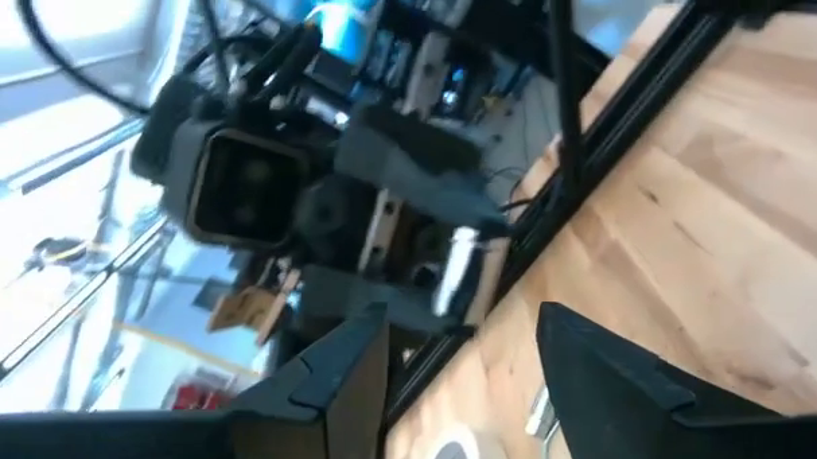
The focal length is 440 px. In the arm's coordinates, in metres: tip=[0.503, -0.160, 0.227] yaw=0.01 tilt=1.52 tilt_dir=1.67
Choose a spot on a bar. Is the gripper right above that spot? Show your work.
Bar: at (460, 271)
Where the gripper would land: below the image
Offset right in the image ≈ 0.004 m
Offset up in the image ≈ 0.016 m
Image right, in the arm's axes = (cos(yaw), sin(yaw)) = (cos(0.01), sin(0.01)) = (1.000, 0.010)
Image up, in the arm's axes = (-sin(yaw), cos(yaw)) = (-0.010, 1.000)
Move = offset right * image right + offset up * image up = 0.004 * (1.000, 0.010) + 0.016 * (-0.010, 1.000) = (0.004, 0.016) m
New position = tip + move = (0.503, -0.160) + (0.004, 0.016) = (0.507, -0.144) m
Distance to move = sqrt(0.004^2 + 0.016^2) = 0.016 m
Lined up (within 0.02 m)? 0.016 < 0.02, so yes
